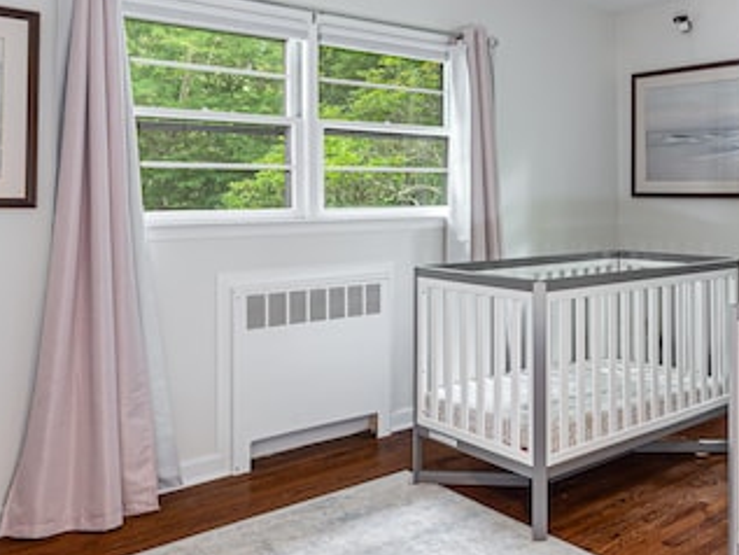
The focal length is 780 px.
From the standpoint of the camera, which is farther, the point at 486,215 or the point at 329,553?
the point at 486,215

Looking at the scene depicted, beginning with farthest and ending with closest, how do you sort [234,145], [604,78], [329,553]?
[604,78] → [234,145] → [329,553]

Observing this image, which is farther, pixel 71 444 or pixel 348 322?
pixel 348 322

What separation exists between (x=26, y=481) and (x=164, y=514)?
465 mm

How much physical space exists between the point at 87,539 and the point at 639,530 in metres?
1.88

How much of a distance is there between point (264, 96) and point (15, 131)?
3.26 ft

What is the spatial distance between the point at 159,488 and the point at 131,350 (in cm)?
58

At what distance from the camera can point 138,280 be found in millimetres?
3099

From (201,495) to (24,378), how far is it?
775 millimetres

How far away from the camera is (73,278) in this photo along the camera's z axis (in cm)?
295

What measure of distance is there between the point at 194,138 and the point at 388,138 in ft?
3.10

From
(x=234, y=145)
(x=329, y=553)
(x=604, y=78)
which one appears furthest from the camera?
(x=604, y=78)

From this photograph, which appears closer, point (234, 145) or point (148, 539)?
point (148, 539)

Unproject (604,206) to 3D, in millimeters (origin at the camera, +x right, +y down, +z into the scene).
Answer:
(1469, -440, 4672)

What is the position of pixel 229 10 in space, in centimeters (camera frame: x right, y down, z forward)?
(-57, -111, 329)

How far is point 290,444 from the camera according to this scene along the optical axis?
370cm

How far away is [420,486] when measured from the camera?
127 inches

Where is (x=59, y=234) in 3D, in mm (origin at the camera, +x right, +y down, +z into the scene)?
(-1045, -164, 2933)

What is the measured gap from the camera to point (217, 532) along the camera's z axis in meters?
2.92

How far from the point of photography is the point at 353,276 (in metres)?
3.70

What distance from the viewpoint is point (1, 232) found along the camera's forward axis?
9.67 ft

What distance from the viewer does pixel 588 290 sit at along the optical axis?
9.24 ft

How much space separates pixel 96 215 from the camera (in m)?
2.95
